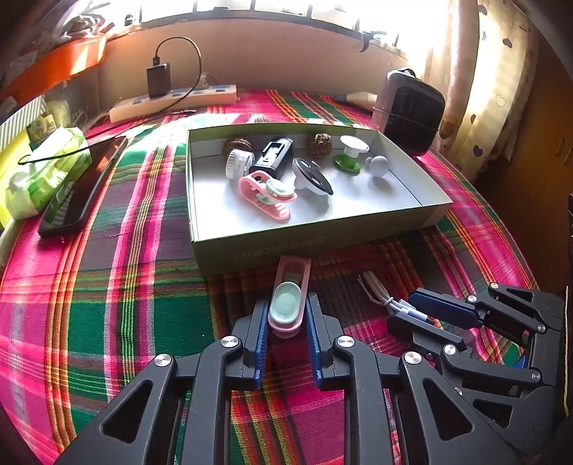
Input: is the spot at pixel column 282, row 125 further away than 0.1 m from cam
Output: yep
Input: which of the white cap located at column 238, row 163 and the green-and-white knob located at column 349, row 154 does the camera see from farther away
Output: the green-and-white knob
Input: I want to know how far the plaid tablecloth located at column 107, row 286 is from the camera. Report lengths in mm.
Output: about 113 mm
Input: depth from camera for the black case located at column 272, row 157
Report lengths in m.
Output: about 0.187 m
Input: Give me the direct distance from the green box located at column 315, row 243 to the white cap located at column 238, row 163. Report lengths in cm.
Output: about 9.5 cm
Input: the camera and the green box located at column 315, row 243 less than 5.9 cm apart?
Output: nope
